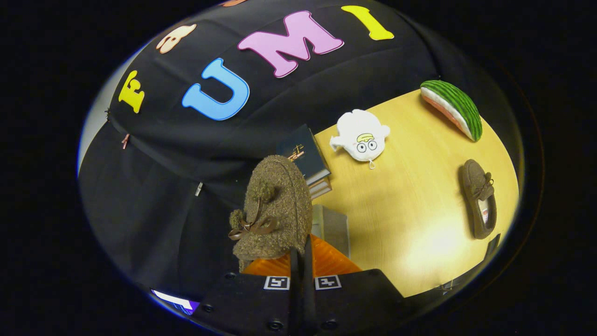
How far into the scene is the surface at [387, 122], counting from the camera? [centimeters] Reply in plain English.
49.3 cm.
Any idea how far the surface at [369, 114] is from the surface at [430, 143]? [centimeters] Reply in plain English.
It comes to 23.5 cm.
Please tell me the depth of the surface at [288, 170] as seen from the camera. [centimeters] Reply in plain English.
Depth: 15.8 cm.
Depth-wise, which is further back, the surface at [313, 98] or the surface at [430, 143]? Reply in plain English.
The more distant is the surface at [313, 98].
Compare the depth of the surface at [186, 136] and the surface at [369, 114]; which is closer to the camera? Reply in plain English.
The surface at [369, 114] is the nearer one.
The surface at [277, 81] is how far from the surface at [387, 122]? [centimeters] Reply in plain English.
Straight line: 50.8 cm.
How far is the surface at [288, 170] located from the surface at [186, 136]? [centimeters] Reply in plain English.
Estimated: 87.5 cm.
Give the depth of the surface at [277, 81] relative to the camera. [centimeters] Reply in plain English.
The camera is 55.7 cm from the surface at [277, 81].
